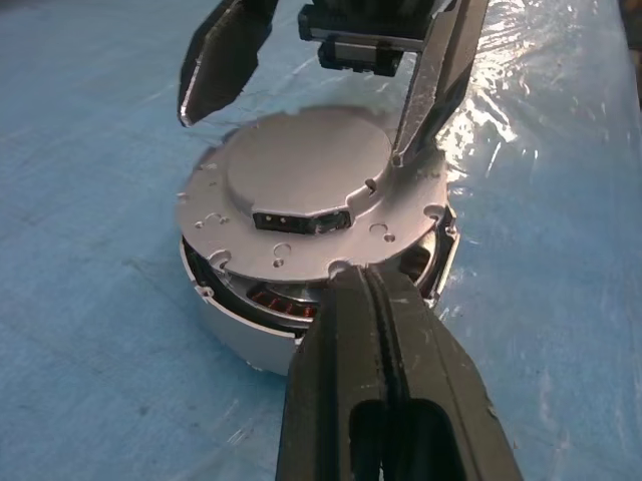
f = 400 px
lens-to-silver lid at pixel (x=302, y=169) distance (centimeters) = 11.5
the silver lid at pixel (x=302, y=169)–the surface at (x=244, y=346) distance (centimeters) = 5.5
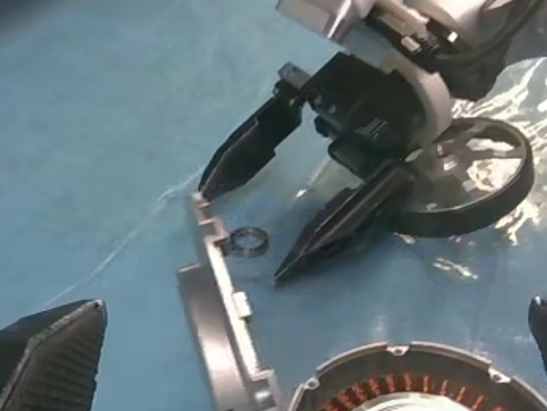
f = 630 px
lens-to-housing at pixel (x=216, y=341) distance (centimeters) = 16.2
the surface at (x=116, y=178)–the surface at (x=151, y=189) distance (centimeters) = 2.5
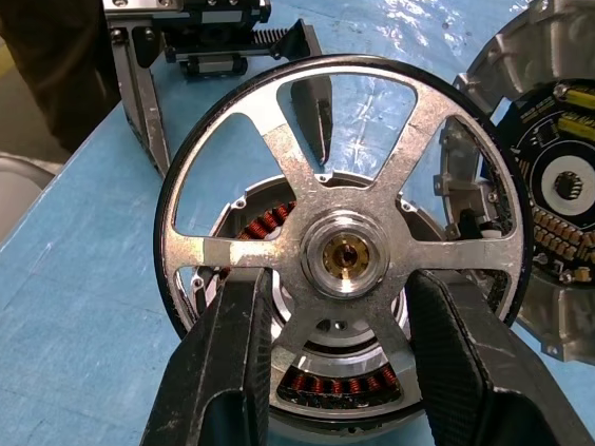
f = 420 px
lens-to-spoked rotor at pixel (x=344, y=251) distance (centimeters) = 8.8
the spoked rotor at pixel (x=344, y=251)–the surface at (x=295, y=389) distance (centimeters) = 4.6
